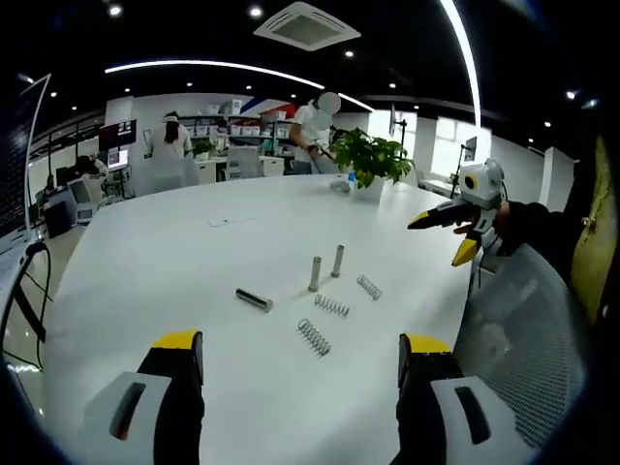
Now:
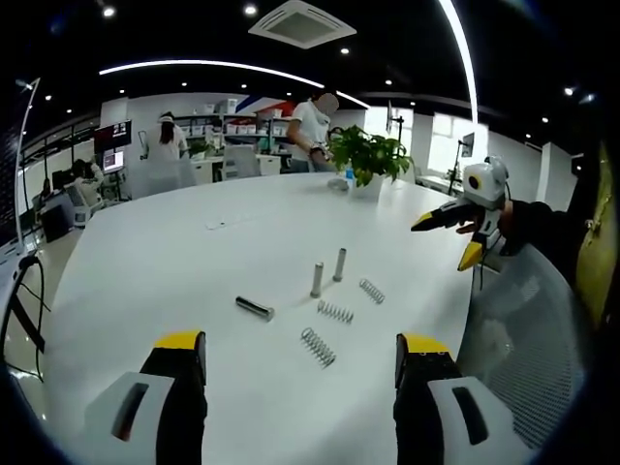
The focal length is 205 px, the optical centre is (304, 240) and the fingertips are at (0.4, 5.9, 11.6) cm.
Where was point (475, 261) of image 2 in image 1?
[470, 257]
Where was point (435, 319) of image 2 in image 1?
[431, 317]
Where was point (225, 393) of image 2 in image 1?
[223, 384]
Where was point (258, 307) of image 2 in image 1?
[257, 299]
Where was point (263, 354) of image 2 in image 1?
[261, 343]
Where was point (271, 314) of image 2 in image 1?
[270, 306]
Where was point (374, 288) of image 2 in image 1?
[371, 284]
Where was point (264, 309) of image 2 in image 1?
[263, 301]
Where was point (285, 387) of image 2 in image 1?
[281, 375]
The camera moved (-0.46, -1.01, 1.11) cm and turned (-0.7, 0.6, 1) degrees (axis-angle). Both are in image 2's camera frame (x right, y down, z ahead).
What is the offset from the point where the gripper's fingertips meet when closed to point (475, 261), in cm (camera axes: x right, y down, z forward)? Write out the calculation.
In image 1: (470, 257)
Lens distortion: too large to triangulate
Estimated depth ≈ 19.8 cm
Right of the camera ≈ 22.2 cm
Down from the camera ≈ 2.6 cm
From the fingertips = (right, down, depth) - fingertips = (22.2, 2.6, 19.8) - (0.4, 5.9, 11.6) = (21.8, -3.3, 8.2) cm
Between the fingers? no
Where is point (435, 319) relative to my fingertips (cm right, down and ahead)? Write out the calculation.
In image 1: (431, 317)
Lens distortion: too large to triangulate
Estimated depth ≈ 26.3 cm
Right of the camera ≈ 20.9 cm
Down from the camera ≈ 12.6 cm
From the fingertips = (right, down, depth) - fingertips = (20.9, 12.6, 26.3) - (0.4, 5.9, 11.6) = (20.5, 6.7, 14.7) cm
Between the fingers? no
